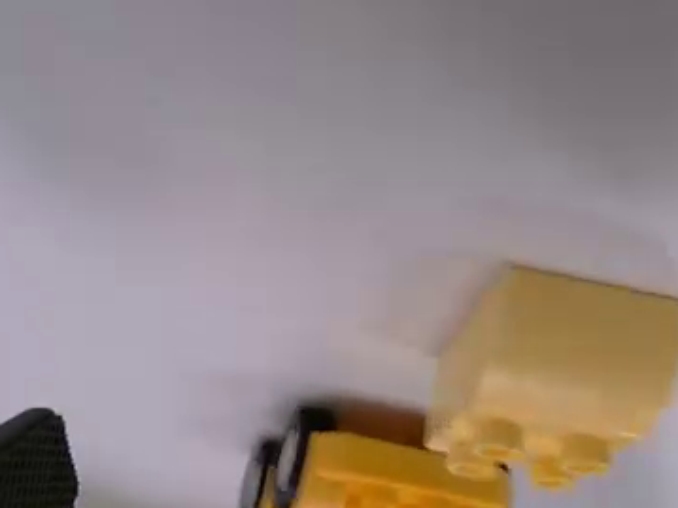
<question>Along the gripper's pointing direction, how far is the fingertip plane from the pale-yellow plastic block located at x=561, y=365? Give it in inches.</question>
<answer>0.9 in</answer>
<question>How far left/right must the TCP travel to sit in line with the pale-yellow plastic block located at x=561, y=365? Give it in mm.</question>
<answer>22 mm right</answer>
